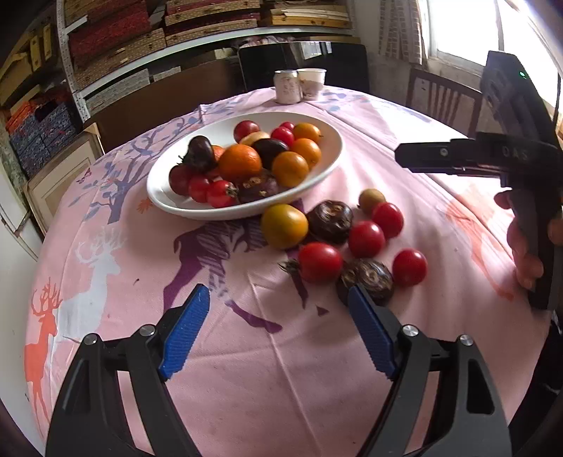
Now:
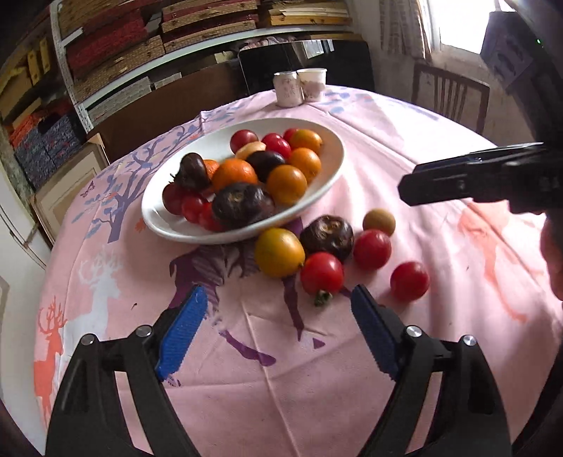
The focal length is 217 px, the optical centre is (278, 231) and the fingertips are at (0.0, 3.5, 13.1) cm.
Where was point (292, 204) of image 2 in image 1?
[295, 186]
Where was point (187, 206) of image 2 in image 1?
[194, 185]
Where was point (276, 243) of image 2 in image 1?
[281, 216]
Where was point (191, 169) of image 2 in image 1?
[199, 151]
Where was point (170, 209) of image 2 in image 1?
[176, 189]
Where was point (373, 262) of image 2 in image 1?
[372, 244]
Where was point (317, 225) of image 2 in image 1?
[320, 208]
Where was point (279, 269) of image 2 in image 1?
[284, 240]
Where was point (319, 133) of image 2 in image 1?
[318, 127]
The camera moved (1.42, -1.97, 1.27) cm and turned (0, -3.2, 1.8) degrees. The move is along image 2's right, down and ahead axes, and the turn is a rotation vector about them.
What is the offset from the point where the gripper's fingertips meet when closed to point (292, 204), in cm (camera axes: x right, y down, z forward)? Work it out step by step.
Match in image 1: (295, 186)
Lens distortion: small
With the camera's turn undone = (295, 186) rotated by (0, 3.2, -1.8) degrees = (306, 185)
Shift in y = 185 − 204 = -19 px
Pixels from centre = 185 − 231 = -46 px
Depth = (focal length × move down − pixels from centre × move ahead) / shift = (217 × (-1.97) − (-46) × 1.27) / (-19) = (-427.49 − (-58.42)) / (-19) = -369.07 / (-19) = 19.4 cm
Right of the camera = (x − centre x) × depth / focal length = (292 − 278) × 19.4 / 217 = 1.3 cm
Down from the camera = (y − centre y) × depth / focal length = (204 − 231) × 19.4 / 217 = -2.4 cm
From the fingertips = (right, down, depth) − fingertips = (1.3, -2.4, 19.4) − (0.0, 3.5, 13.1) = (1.3, -5.9, 6.3) cm
If I closed now, would that point be between the fingertips? no
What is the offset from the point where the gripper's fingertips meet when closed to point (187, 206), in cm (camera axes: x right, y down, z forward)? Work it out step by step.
Match in image 1: (194, 185)
Lens distortion: small
With the camera's turn undone = (194, 185) rotated by (0, 3.2, -1.8) degrees = (206, 188)
Shift in x = 206 − 187 = 19 px
Pixels from centre = 206 − 278 = -72 px
Depth = (focal length × move right − pixels from centre × move ahead) / shift = (217 × 1.42 − (-72) × 1.27) / 19 = (308.14 − (-91.44)) / 19 = 399.58 / 19 = 21.0 cm
Right of the camera ≈ -9.4 cm
Down from the camera ≈ -2.6 cm
From the fingertips = (right, down, depth) − fingertips = (-9.4, -2.6, 21.0) − (0.0, 3.5, 13.1) = (-9.4, -6.1, 7.9) cm
If I closed now, would that point be between the fingertips? no
